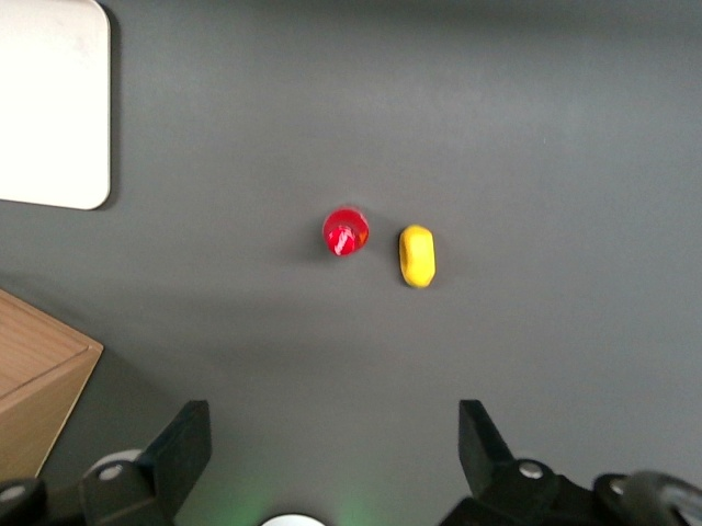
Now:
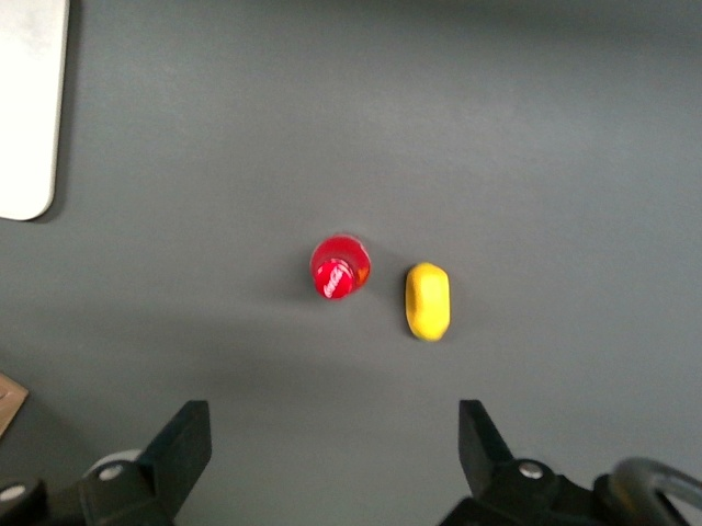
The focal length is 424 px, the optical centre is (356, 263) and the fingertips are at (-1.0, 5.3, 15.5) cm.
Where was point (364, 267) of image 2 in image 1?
[364, 231]
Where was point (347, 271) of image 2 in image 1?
[350, 235]
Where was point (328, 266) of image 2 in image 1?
[336, 232]
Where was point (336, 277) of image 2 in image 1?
[342, 240]
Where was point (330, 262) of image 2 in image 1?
[338, 228]
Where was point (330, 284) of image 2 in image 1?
[339, 245]
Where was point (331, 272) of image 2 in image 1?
[339, 236]
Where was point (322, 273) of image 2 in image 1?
[332, 237]
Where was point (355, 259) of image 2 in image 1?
[357, 225]
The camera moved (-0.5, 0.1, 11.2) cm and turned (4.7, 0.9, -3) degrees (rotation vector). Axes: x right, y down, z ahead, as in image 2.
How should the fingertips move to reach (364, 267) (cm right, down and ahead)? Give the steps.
Same point in image 1: (364, 231)
Lens distortion: small
With the camera's turn undone = (364, 231) rotated by (-4.7, -0.9, 3) degrees = (358, 266)
Parallax in x = 358 - 364 = -6 px, too small to triangulate
Estimated depth ~ 36.1 cm
Right of the camera = (x - centre x) * depth / focal length = (364 - 356) * 36.1 / 424 = 0.7 cm
Down from the camera = (y - centre y) * depth / focal length = (267 - 263) * 36.1 / 424 = 0.3 cm
Offset = (right, down, depth) - fingertips = (0.7, 0.3, 36.1) - (-1.0, 5.3, 15.5) = (1.7, -5.0, 20.6) cm
If I closed now, would that point be between the fingertips? no
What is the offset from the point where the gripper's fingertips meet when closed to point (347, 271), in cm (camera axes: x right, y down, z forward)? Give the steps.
Same point in image 1: (350, 235)
Lens distortion: small
With the camera's turn undone = (350, 235) rotated by (-4.7, -0.9, 3) degrees = (344, 269)
Parallax in x = 344 - 347 = -3 px, too small to triangulate
Estimated depth ~ 29.3 cm
Right of the camera = (x - centre x) * depth / focal length = (347 - 356) * 29.3 / 424 = -0.6 cm
Down from the camera = (y - centre y) * depth / focal length = (271 - 263) * 29.3 / 424 = 0.6 cm
Offset = (right, down, depth) - fingertips = (-0.6, 0.6, 29.3) - (-1.0, 5.3, 15.5) = (0.4, -4.7, 13.8) cm
If I closed now, would that point be between the fingertips? no
